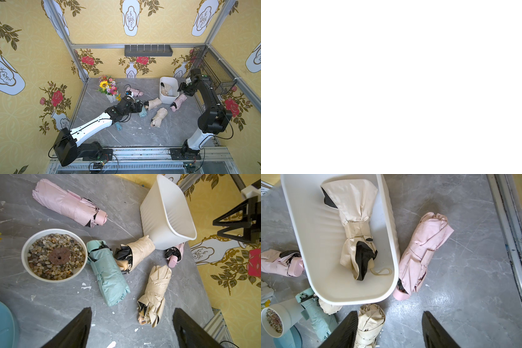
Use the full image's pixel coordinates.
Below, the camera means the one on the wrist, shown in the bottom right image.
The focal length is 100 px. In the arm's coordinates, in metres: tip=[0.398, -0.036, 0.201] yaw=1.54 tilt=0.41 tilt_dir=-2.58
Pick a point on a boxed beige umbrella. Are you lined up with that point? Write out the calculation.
Boxed beige umbrella: pixel (354, 227)
Going straight down, the gripper lands at: (403, 274)
Gap right in the image: about -0.108 m
Gap up in the image: about 0.094 m
Image right, in the arm's axes = (cos(yaw), sin(yaw)) = (cos(1.54), sin(1.54)) = (0.031, 1.000)
Image up, in the arm's axes = (-sin(yaw), cos(yaw)) = (-1.000, 0.031)
Move = gap right * image right + gap up * image up = -0.108 * (0.031, 1.000) + 0.094 * (-1.000, 0.031) = (-0.097, -0.105) m
New position = tip + move = (0.398, -0.036) + (-0.097, -0.105) = (0.301, -0.141) m
Distance to move = sqrt((-0.097)^2 + (-0.105)^2) = 0.143 m
Lined up (within 0.02 m)? 0.143 >= 0.02, so no
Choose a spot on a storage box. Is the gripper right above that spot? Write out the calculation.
Storage box: pixel (319, 244)
Going straight down, the gripper lands at: (403, 274)
Gap right in the image: about -0.162 m
Gap up in the image: about 0.059 m
Image right, in the arm's axes = (cos(yaw), sin(yaw)) = (cos(1.54), sin(1.54)) = (0.031, 1.000)
Image up, in the arm's axes = (-sin(yaw), cos(yaw)) = (-1.000, 0.031)
Move = gap right * image right + gap up * image up = -0.162 * (0.031, 1.000) + 0.059 * (-1.000, 0.031) = (-0.064, -0.160) m
New position = tip + move = (0.398, -0.036) + (-0.064, -0.160) = (0.334, -0.196) m
Distance to move = sqrt((-0.064)^2 + (-0.160)^2) = 0.172 m
Lined up (within 0.02 m)? 0.172 >= 0.02, so no
